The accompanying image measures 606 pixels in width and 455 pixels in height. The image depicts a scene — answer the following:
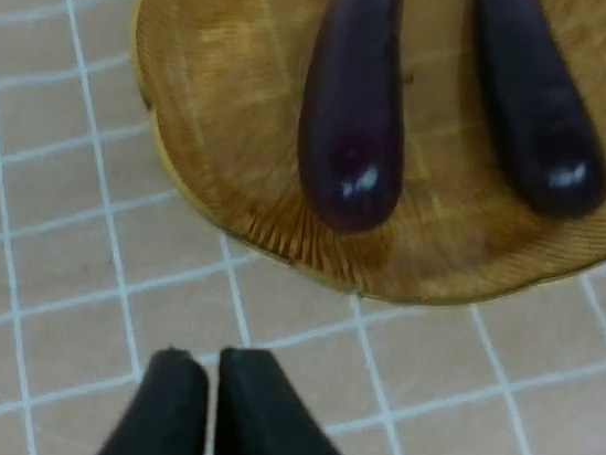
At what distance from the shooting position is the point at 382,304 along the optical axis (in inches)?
16.74

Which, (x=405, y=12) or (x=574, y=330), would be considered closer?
(x=574, y=330)

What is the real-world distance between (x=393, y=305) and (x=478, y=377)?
0.043m

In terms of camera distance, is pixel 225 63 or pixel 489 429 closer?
pixel 489 429

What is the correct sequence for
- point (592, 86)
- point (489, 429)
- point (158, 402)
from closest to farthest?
point (158, 402)
point (489, 429)
point (592, 86)

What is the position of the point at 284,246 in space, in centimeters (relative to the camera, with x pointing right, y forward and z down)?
(-0.8, 41.7, 0.8)

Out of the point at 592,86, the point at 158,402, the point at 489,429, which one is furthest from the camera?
the point at 592,86

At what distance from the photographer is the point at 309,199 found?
0.419 meters

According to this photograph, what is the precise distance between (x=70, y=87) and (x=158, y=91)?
0.197 ft

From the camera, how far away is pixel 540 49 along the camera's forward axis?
42.8 centimetres

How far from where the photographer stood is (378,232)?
43.5 cm

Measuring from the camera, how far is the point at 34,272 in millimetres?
434

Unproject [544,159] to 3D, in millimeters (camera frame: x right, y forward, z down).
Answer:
(95, 407, -27)

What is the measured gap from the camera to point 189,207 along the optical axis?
446mm

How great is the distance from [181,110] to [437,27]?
130mm

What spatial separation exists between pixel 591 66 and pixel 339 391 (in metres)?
0.188

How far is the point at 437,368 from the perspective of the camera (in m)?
0.416

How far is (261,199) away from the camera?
0.442m

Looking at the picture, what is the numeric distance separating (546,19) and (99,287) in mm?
244

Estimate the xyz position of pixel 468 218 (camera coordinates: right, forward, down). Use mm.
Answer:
(71, 441, -4)

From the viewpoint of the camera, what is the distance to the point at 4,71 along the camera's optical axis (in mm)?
476

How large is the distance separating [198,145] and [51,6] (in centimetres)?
12.1

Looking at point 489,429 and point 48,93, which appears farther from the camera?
point 48,93
